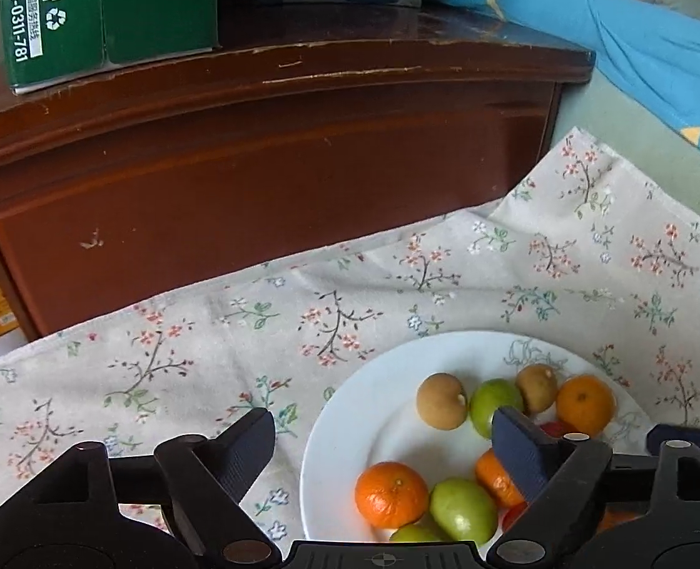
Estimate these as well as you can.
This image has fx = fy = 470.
Q1. So how far away from us is the surface at (22, 354) in this picture?
A1. Approximately 0.259 meters

Q2. Say whether the surface at (569, 86) is located less than 0.2 meters from the camera that shot this. Return a boolean.
A2. False

Q3. Estimate depth: the surface at (580, 523).
A3. Approximately 0.063 meters

